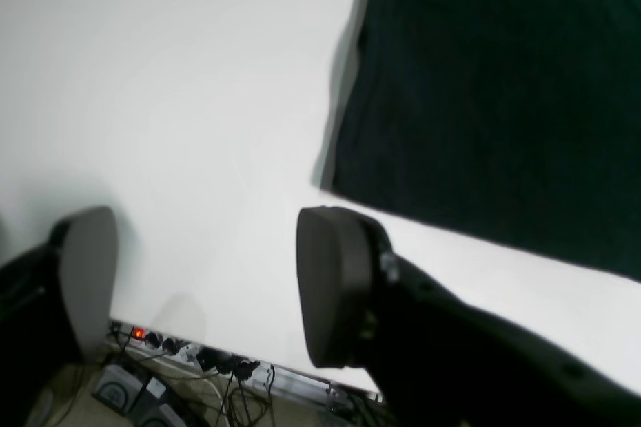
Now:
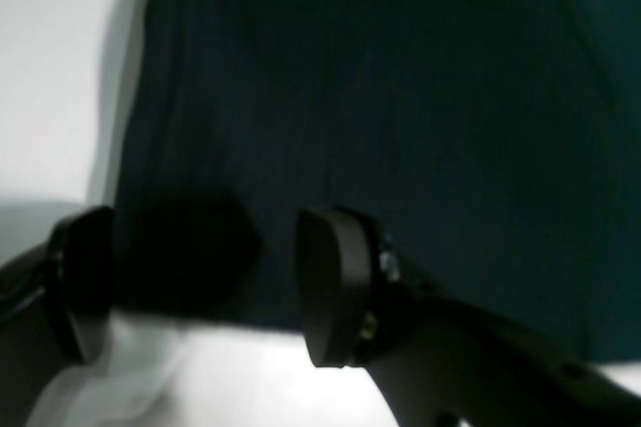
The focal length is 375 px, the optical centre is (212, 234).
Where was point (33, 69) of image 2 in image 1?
[282, 77]
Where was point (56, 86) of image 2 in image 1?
[295, 86]
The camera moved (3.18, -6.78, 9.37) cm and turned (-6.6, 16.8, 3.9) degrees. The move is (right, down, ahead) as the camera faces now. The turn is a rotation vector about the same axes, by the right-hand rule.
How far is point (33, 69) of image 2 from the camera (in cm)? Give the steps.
In image 1: (282, 77)
Lens distortion: small
Corrected for the turn = (282, 77) rotated by (6.6, -16.8, -3.9) degrees = (159, 24)
Shift in x = 159 - 33 = 126 px
Pixels from centre = 159 - 212 = -53 px
Depth = (focal length × move right - pixels from centre × move ahead) / shift = (375 × 3.18 - (-53) × 9.37) / 126 = (1192.5 - (-496.61)) / 126 = 1689.11 / 126 = 13.4 cm
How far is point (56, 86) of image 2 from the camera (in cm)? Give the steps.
In image 1: (295, 86)
Lens distortion: small
Corrected for the turn = (295, 86) rotated by (6.6, -16.8, -3.9) degrees = (173, 35)
Shift in x = 173 - 56 = 117 px
Pixels from centre = 173 - 212 = -39 px
Depth = (focal length × move right - pixels from centre × move ahead) / shift = (375 × 3.18 - (-39) × 9.37) / 117 = (1192.5 - (-365.43)) / 117 = 1557.93 / 117 = 13.3 cm
